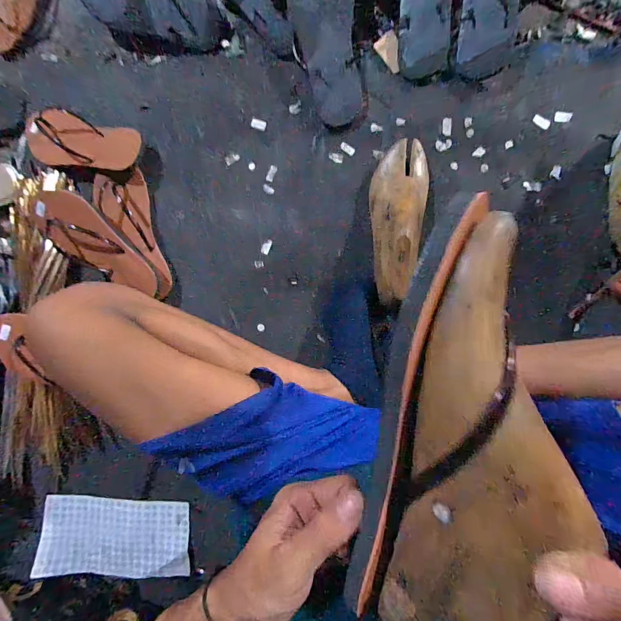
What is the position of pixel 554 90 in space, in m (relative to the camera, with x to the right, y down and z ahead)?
(0.351, -0.316, 0.491)

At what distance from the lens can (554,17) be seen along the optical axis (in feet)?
1.611

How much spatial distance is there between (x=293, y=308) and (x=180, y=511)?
0.403 m

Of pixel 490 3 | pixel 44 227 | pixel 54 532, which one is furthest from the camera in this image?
pixel 54 532

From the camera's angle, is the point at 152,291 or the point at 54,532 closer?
the point at 152,291

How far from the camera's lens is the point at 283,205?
1.782ft

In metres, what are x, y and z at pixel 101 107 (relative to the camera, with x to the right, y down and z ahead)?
(-0.335, -0.325, 0.546)

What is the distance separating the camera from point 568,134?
485 mm

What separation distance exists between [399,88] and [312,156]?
0.158 metres

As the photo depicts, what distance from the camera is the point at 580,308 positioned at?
0.491 meters

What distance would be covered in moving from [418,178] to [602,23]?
0.345 metres

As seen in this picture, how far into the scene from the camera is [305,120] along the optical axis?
533 mm

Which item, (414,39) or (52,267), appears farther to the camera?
(52,267)

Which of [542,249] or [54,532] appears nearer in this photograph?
[542,249]

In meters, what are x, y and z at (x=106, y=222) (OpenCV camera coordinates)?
(-0.321, -0.139, 0.536)

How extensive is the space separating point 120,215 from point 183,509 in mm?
504

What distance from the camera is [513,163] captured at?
49.9cm

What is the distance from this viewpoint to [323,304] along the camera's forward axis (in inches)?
21.58

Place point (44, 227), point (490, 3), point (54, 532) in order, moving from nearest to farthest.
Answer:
point (490, 3)
point (44, 227)
point (54, 532)

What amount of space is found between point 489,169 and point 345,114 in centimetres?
23.0

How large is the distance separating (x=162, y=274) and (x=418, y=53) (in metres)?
0.505

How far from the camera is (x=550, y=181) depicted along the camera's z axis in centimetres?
48.9

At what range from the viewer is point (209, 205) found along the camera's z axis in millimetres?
545
